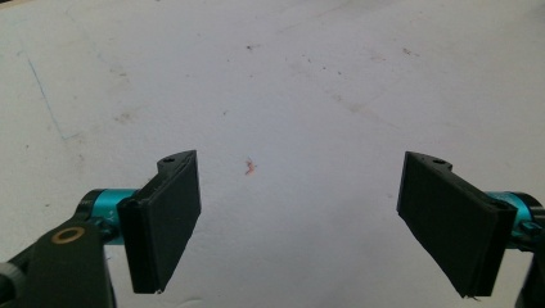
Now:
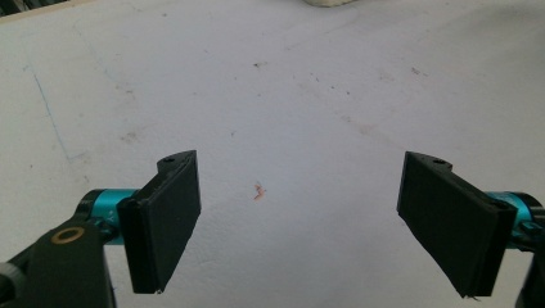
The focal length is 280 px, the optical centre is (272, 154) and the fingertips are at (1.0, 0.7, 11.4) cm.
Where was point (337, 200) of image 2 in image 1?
[327, 174]
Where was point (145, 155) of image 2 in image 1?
[139, 135]
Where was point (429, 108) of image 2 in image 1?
[419, 87]
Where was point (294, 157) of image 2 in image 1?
[285, 134]
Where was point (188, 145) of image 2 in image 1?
[181, 125]
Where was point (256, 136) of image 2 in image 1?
[248, 115]
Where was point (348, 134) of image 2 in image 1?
[339, 112]
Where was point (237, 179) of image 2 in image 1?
[228, 155]
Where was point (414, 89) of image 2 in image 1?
[405, 68]
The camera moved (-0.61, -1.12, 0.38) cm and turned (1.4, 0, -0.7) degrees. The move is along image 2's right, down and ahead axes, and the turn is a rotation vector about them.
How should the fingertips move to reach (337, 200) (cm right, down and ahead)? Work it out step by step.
In image 1: (327, 174)
Lens distortion: small
Corrected for the turn = (327, 174) rotated by (-1.4, 0, 0.7) degrees = (327, 182)
Parallax in y = 182 − 200 = -18 px
Pixels from centre = 182 − 154 = 28 px
Depth = (focal length × move down − pixels from centre × move ahead) / parallax = (280 × (-1.12) − 28 × 0.38) / (-18) = (-313.6 − 10.64) / (-18) = -324.24 / (-18) = 18.0 cm
Right of the camera = (x − centre x) × depth / focal length = (337 − 272) × 18.0 / 280 = 4.2 cm
Down from the camera = (y − centre y) × depth / focal length = (200 − 154) × 18.0 / 280 = 3.0 cm
Offset = (right, down, depth) − fingertips = (4.2, 3.0, 18.0) − (1.0, 0.7, 11.4) = (3.2, 2.3, 6.6) cm
Would closing now pinch that exact spot? no
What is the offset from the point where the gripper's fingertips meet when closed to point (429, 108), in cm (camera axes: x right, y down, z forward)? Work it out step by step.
In image 1: (419, 87)
Lens distortion: small, but the shift is too small to rely on once the turn is undone
Estimated depth ≈ 22.4 cm
Right of the camera = (x − centre x) × depth / focal length = (429 − 272) × 22.4 / 280 = 12.6 cm
Down from the camera = (y − centre y) × depth / focal length = (108 − 154) × 22.4 / 280 = -3.7 cm
Offset = (right, down, depth) − fingertips = (12.6, -3.7, 22.4) − (1.0, 0.7, 11.4) = (11.6, -4.4, 11.0) cm
Would closing now pinch that exact spot? no
